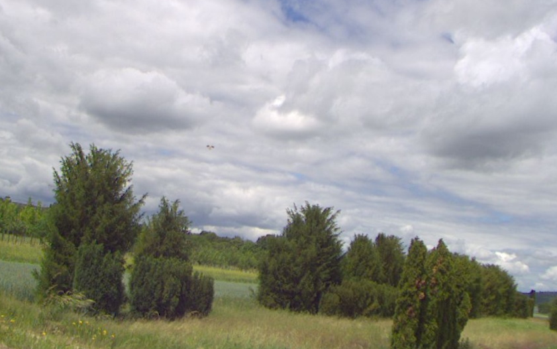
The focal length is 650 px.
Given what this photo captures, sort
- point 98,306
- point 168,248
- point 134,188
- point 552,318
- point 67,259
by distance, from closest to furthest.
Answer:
point 98,306 → point 67,259 → point 134,188 → point 168,248 → point 552,318

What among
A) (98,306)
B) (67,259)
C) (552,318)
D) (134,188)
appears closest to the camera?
(98,306)

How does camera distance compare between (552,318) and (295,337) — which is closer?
(295,337)

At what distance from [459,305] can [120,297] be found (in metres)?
14.7

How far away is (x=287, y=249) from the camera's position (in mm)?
31855

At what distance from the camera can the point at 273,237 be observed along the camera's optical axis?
3169 cm

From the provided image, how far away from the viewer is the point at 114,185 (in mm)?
21403

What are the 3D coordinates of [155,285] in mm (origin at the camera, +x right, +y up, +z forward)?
(-3864, -3316, 20000)

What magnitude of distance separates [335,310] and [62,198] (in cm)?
1712

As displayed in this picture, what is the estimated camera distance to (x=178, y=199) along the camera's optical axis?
24.1 meters

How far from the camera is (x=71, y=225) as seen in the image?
1998cm

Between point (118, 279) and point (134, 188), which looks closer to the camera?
point (118, 279)

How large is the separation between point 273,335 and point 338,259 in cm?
1836

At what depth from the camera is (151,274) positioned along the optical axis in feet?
66.4

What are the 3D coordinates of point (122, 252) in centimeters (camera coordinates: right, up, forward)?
(-519, -246, 2125)

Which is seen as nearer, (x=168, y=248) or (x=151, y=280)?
(x=151, y=280)

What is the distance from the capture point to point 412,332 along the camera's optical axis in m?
22.0

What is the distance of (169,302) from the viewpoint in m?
20.2

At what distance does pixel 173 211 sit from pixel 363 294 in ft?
47.9

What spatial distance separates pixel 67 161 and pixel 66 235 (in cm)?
234

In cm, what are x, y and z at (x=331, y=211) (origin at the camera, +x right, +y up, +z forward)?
(273, -189, 3522)

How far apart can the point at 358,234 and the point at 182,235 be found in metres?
19.9

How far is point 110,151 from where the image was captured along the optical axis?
21.5 meters
